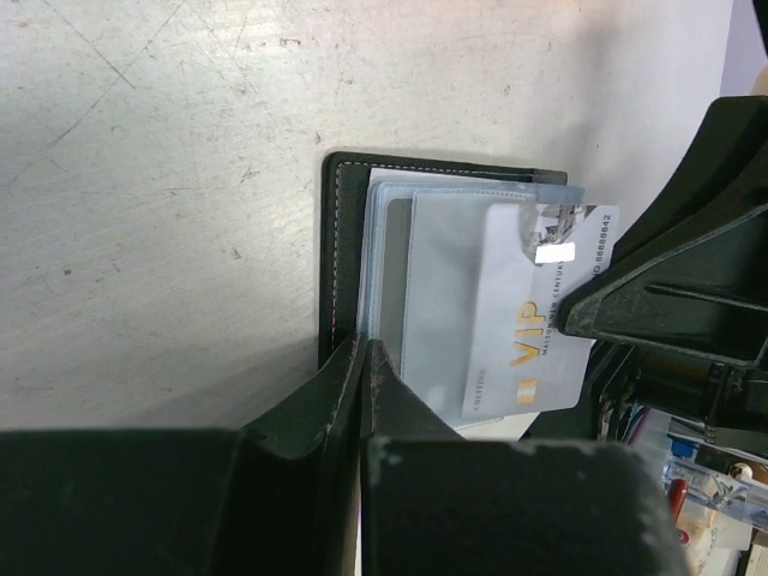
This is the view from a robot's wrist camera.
In the pointing direction, the distance still to close between the jaws and the card at (534, 306) is 2.7 cm.
Centering the tool tip on the card at (534, 306) calls for a sideways translation of 6.2 cm right.
